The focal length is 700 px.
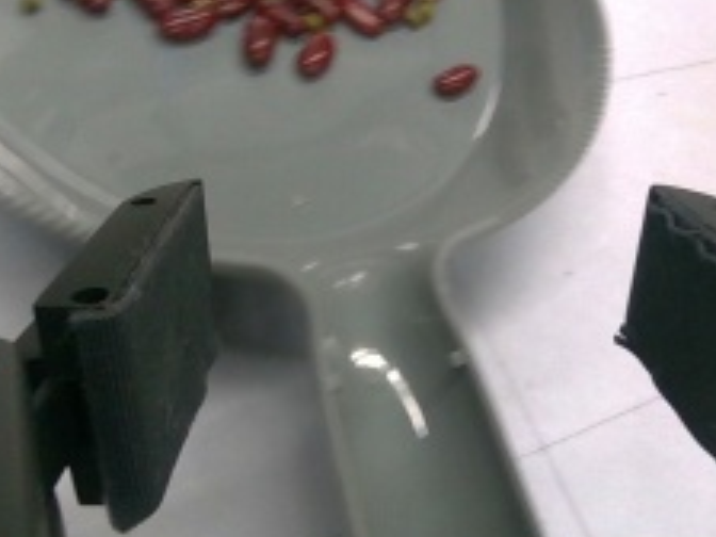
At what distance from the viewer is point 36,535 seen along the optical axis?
52 mm

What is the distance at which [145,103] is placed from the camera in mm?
173

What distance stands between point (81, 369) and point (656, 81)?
19.9 cm

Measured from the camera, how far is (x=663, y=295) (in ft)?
0.32

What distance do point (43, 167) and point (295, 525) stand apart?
9.6cm

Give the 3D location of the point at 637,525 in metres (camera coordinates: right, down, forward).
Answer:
(0.060, 0.055, 0.145)

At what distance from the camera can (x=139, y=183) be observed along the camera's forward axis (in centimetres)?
16.1

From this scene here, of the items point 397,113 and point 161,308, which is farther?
point 397,113

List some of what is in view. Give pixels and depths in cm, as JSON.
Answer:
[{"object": "dustpan handle", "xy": [423, 506], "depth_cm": 13.6}]

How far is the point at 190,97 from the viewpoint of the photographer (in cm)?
17.7

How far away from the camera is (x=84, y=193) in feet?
0.52

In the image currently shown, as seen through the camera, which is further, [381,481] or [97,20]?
[97,20]

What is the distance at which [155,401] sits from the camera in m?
0.08

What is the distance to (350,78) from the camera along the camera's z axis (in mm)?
192

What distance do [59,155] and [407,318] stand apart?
0.09 metres

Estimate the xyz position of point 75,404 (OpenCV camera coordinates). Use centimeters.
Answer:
(-3.1, 1.5, 7.7)

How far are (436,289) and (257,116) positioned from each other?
6.4 centimetres

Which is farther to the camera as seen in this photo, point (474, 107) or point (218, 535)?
point (474, 107)
